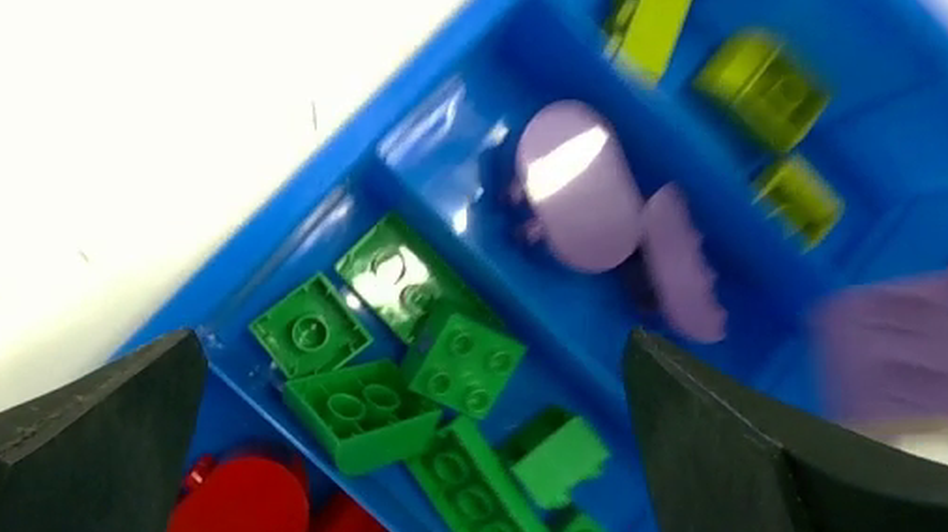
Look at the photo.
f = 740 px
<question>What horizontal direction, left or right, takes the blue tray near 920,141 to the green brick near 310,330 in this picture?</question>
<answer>Left.</answer>
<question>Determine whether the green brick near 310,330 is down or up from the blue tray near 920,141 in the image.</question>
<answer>Down.</answer>
